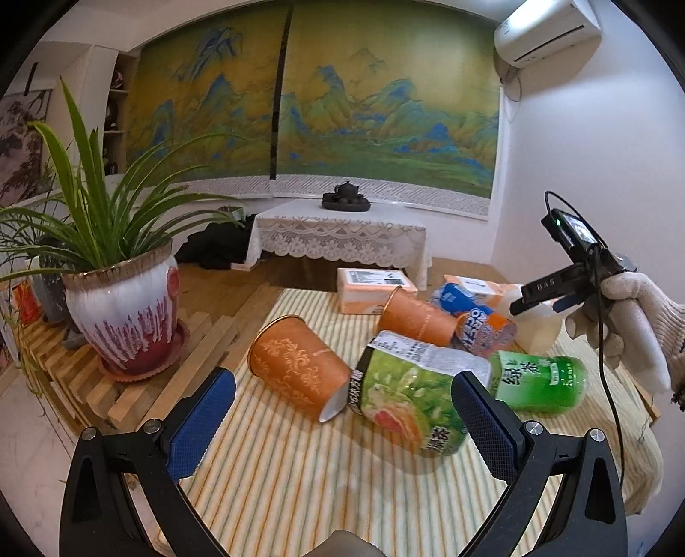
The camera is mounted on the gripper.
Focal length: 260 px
Query: How much farther than the potted plant @ (122, 317) is the point at (247, 132) from the camera? If something is missing from the image, reply "absent".
Result: That's about 50.4 inches.
Query: Tell me the distance between the camera and the green tea bottle. If something is missing from the image, reply "absent".
Result: The camera is 7.8 inches from the green tea bottle.
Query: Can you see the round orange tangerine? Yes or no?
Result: No.
Query: Need depth of the cup @ (537, 324) from the camera. If something is missing from the image, reply "absent".
Result: The cup @ (537, 324) sits about 11.7 inches away.
